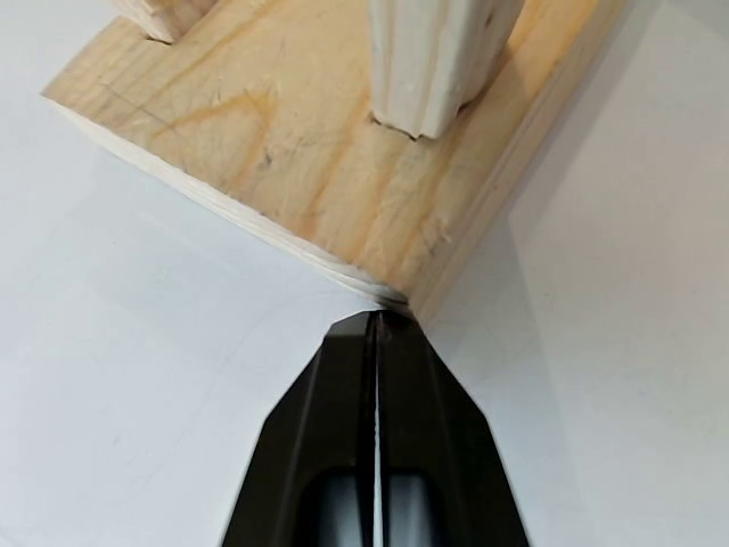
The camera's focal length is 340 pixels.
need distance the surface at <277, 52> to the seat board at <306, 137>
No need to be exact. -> Just about 3 centimetres.
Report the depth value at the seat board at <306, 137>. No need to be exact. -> About 9 centimetres from the camera.
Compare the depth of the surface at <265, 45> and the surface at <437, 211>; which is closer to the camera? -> The surface at <437, 211> is nearer.
